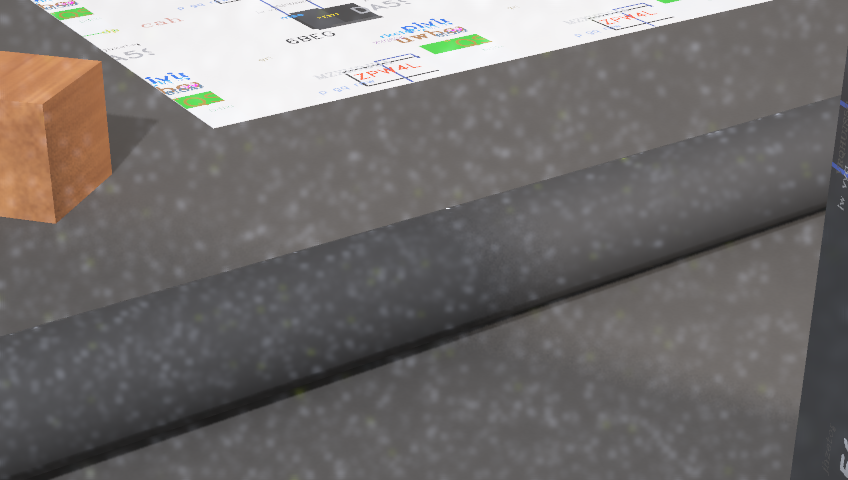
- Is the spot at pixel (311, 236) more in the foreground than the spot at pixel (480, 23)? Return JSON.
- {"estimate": true}
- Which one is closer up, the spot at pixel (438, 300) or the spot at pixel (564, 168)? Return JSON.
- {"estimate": "spot at pixel (438, 300)"}
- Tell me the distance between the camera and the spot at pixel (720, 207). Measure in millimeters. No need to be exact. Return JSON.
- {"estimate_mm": 333}
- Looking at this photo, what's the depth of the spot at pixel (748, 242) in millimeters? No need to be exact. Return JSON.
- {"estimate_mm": 353}
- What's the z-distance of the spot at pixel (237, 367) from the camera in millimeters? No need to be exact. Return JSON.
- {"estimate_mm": 274}
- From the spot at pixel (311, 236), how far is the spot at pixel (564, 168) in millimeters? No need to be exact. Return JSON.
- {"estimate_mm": 74}
